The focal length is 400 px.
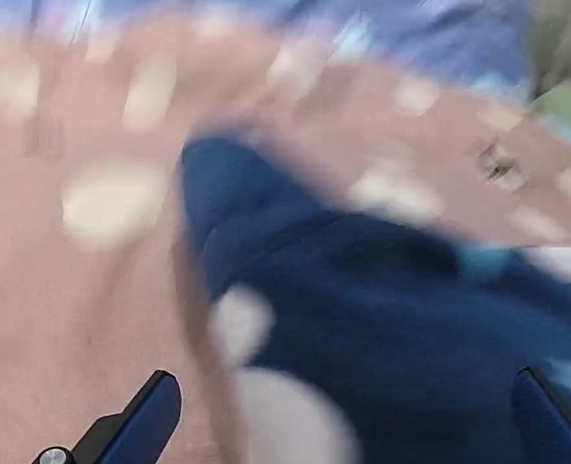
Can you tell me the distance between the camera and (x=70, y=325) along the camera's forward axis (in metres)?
0.18

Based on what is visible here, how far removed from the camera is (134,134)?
416mm

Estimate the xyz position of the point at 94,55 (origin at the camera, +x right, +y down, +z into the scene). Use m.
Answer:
(-0.311, -0.281, 0.545)

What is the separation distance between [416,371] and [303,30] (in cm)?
88.3

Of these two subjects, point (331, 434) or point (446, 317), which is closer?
point (331, 434)

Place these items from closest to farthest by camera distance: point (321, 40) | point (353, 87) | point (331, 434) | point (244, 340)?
point (331, 434) → point (244, 340) → point (353, 87) → point (321, 40)

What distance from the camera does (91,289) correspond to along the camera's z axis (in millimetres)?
195

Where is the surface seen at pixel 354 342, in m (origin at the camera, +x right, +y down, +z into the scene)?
(0.020, 0.032, 0.114)

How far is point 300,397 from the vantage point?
10.4 centimetres

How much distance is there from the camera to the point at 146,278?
0.21 m

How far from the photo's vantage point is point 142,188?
0.27 metres

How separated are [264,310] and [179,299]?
0.09 meters

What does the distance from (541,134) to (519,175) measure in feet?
0.66

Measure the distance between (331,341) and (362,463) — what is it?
3.7cm

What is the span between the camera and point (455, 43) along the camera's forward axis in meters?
0.90

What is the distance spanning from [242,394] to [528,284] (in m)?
0.12

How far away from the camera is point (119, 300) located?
0.636 feet

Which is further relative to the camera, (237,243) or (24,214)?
(24,214)

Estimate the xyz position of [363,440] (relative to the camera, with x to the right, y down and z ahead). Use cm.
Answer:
(1.9, 5.4, 9.2)

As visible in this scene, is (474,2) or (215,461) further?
(474,2)

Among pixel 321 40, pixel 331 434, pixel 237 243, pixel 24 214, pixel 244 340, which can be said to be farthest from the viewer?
pixel 321 40

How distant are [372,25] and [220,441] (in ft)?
3.11

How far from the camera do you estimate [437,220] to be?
30.6cm
